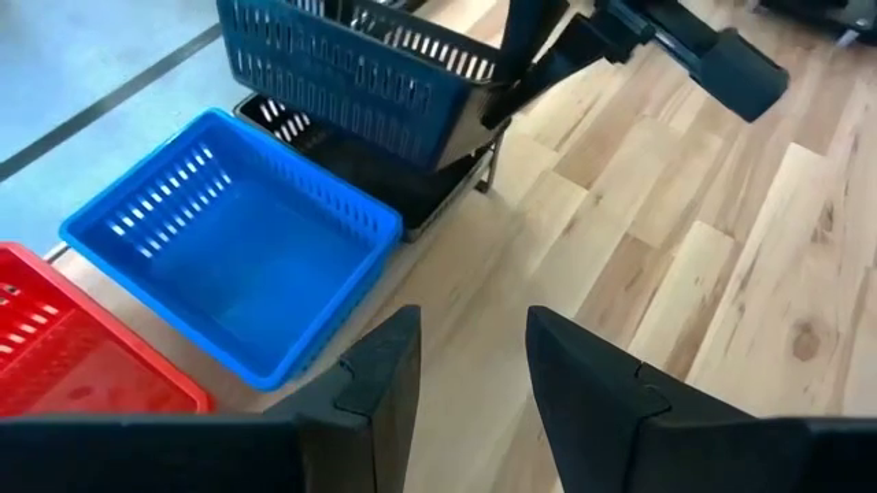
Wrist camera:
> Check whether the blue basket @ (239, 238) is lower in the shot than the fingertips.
No.
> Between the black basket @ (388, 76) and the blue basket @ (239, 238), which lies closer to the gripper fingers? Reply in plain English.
The jaws are nearer to one of the black basket @ (388, 76) and the blue basket @ (239, 238), namely the black basket.
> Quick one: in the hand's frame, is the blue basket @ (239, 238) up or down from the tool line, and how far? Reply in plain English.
For the arm to point straight at the blue basket @ (239, 238), its up/down shift in the tool frame is 42 mm down.
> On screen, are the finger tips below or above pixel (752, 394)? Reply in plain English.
The finger tips appear above pixel (752, 394) in the image.
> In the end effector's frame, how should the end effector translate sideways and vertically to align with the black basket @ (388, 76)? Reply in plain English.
To line the gripper up with the black basket @ (388, 76) in its own frame, it should move 39 mm left and 62 mm up.
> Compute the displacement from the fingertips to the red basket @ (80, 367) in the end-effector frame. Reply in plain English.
Getting the fingertips onto the red basket @ (80, 367) requires moving 240 mm left, 110 mm down and 139 mm forward.
